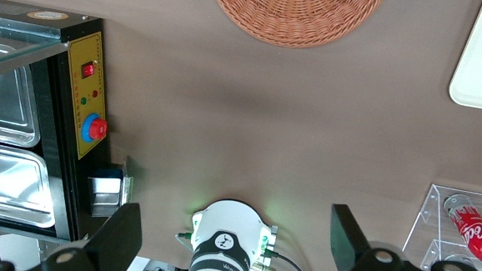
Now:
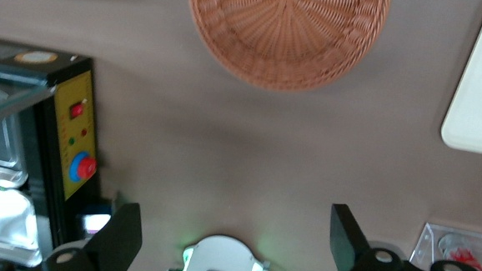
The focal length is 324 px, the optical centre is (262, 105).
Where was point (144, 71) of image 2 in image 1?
[155, 32]
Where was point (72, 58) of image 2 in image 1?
[83, 17]
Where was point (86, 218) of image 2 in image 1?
[97, 181]
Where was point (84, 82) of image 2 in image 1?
[95, 43]
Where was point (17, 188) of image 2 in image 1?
[31, 148]
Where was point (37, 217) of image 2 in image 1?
[50, 178]
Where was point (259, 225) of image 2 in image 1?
[268, 189]
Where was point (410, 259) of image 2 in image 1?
[416, 221]
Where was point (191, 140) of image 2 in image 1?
[201, 102]
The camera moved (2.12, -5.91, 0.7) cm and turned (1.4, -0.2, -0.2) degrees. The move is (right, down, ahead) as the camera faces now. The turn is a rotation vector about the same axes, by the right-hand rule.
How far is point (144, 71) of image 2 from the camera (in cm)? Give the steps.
Same point in image 1: (155, 32)
Lens distortion: small
With the camera's turn undone = (155, 32) rotated by (-1.4, 0.2, 0.2) degrees = (157, 40)
Parallax in y = 40 - 71 = -31 px
Pixels from centre = 40 - 105 = -65 px
Depth = (focal length * move down - pixels from centre * move ahead) / parallax = (324 * (-5.91) - (-65) * 0.7) / (-31) = (-1914.84 - (-45.5)) / (-31) = -1869.34 / (-31) = 60.3 cm
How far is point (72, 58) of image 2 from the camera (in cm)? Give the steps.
Same point in image 1: (83, 17)
Lens distortion: small
With the camera's turn undone = (83, 17) rotated by (-1.4, 0.2, 0.2) degrees = (86, 25)
Parallax in y = 25 - 58 = -33 px
Pixels from centre = 25 - 105 = -80 px
Depth = (focal length * move down - pixels from centre * move ahead) / parallax = (324 * (-5.91) - (-80) * 0.7) / (-33) = (-1914.84 - (-56)) / (-33) = -1858.84 / (-33) = 56.3 cm
